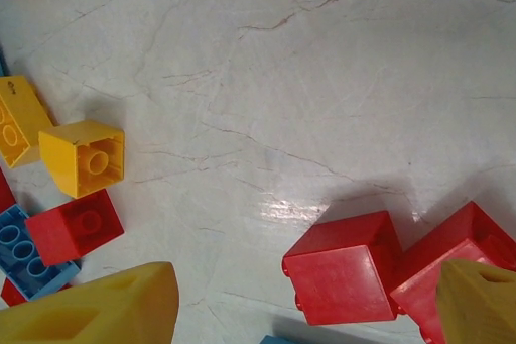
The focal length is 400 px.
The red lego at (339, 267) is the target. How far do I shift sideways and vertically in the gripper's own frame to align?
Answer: Right 13 mm / down 40 mm
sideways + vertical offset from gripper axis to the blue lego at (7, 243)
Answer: Left 197 mm / down 109 mm
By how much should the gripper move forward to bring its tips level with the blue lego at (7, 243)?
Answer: 134 mm
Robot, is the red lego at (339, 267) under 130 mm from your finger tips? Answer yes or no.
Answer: Yes
